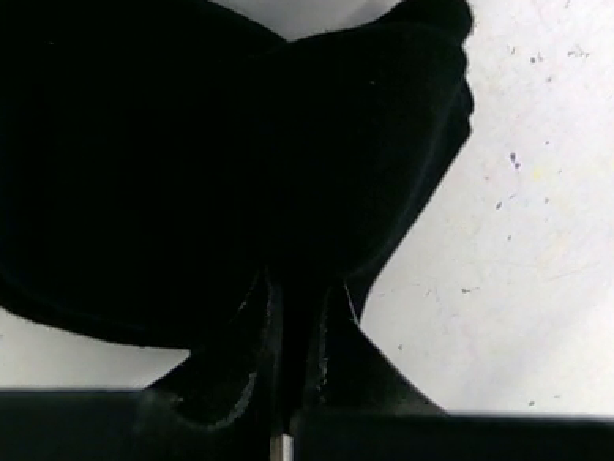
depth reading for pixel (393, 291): 20 cm.
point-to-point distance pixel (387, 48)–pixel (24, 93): 8 cm.
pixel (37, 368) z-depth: 16 cm.
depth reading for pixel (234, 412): 7 cm.
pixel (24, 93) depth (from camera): 13 cm.
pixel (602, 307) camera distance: 24 cm.
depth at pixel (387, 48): 15 cm.
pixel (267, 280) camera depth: 14 cm.
